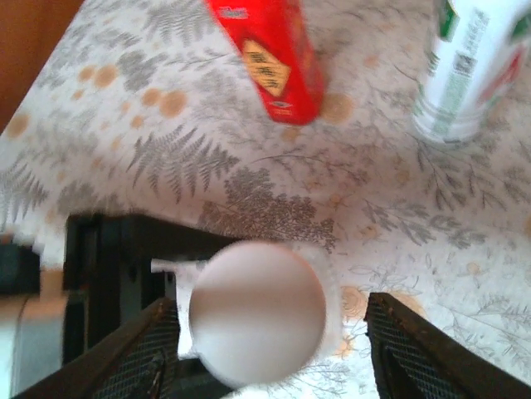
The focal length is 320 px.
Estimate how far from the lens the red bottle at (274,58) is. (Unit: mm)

261 millimeters.

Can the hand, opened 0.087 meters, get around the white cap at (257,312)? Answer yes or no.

Yes.

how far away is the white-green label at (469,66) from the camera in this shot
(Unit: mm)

209 millimeters.

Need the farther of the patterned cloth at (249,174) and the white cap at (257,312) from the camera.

The patterned cloth.

